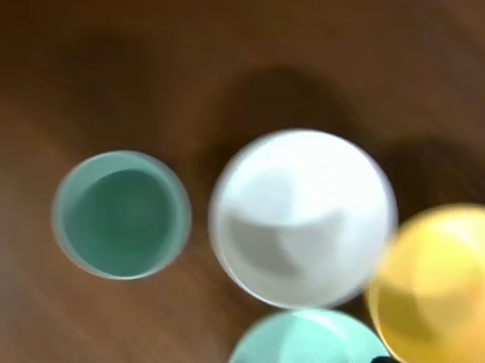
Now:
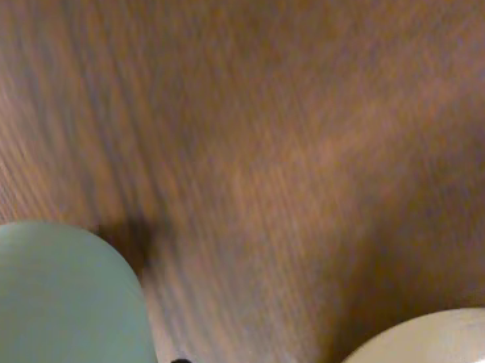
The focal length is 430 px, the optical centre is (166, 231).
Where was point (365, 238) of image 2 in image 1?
[221, 146]
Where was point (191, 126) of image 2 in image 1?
[136, 128]
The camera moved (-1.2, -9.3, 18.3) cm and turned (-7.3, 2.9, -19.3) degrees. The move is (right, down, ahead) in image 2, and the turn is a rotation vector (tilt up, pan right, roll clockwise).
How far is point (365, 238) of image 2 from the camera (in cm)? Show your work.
Same point in image 1: (221, 146)
Lens distortion: small
Without the rotation = (221, 146) rotated by (7.3, -2.9, 19.3) degrees = (236, 109)
Shift in x = 236 - 365 = -129 px
Pixels from centre = 236 - 166 = 70 px
Depth = (focal length × move right - pixels from centre × move ahead) / shift = (430 × (-1.2) - 70 × 18.3) / (-129) = (-516 - 1281) / (-129) = -1797 / (-129) = 13.9 cm
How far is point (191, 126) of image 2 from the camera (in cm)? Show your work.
Same point in image 1: (136, 128)
Lens distortion: small
Without the rotation = (136, 128) rotated by (7.3, -2.9, 19.3) degrees = (160, 60)
Shift in y = 60 - 126 = -66 px
Pixels from centre = 60 - 231 = -171 px
Depth = (focal length × move down - pixels from centre × move ahead) / shift = (430 × (-9.3) - (-171) × 18.3) / (-66) = (-3999 - (-3129.3)) / (-66) = -869.7 / (-66) = 13.2 cm
